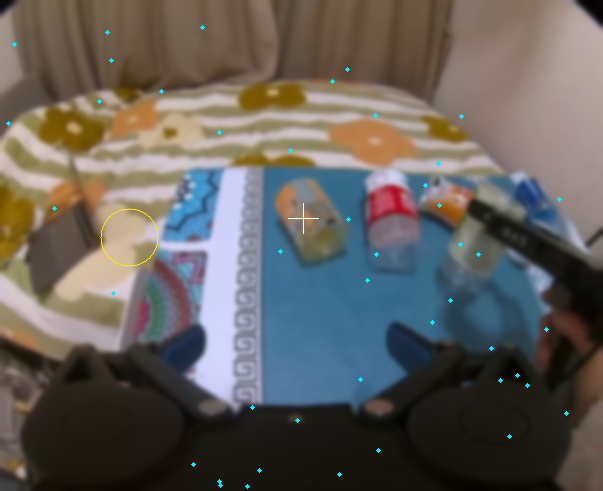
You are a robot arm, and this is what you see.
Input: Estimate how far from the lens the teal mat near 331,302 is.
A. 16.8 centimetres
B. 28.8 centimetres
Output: B
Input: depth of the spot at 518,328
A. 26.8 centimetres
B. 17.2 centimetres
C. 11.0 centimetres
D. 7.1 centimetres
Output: A
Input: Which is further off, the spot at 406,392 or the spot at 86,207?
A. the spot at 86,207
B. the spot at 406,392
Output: A
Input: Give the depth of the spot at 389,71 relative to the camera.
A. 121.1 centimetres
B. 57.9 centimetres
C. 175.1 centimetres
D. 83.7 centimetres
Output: A
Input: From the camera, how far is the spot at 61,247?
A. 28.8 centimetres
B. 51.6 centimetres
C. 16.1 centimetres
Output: B
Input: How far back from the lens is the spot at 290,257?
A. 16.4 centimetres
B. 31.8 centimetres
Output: B
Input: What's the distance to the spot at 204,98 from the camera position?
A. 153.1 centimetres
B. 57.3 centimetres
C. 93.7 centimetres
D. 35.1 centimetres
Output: C
